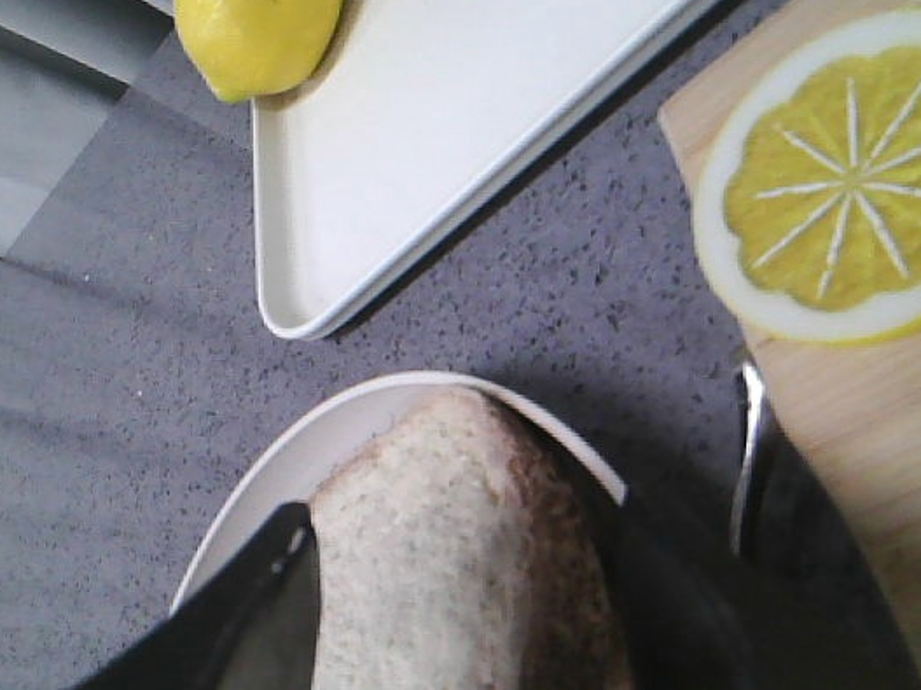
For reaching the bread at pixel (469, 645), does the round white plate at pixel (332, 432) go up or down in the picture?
down
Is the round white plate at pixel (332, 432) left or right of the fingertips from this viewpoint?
left
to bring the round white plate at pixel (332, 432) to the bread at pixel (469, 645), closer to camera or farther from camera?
closer
